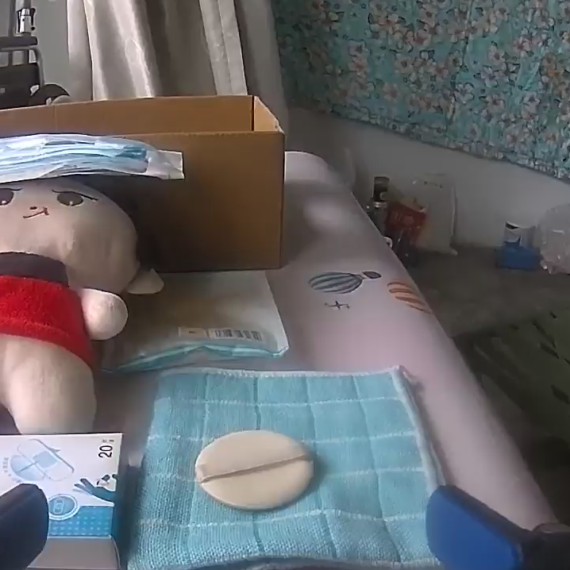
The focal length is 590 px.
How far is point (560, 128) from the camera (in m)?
1.635
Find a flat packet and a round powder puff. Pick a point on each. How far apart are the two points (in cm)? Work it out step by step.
Flat packet: pixel (203, 332), depth ≈ 35.8 cm
Round powder puff: pixel (255, 474), depth ≈ 24.8 cm
Difference in the image plane ≈ 7.1 cm
Depth difference = 35.8 - 24.8 = 11.0 cm
Total distance = √(difference in the image plane² + depth difference²) = √(7.1² + 11.0²) = 13.1 cm
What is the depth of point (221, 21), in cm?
98.9
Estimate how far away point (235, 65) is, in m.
1.031
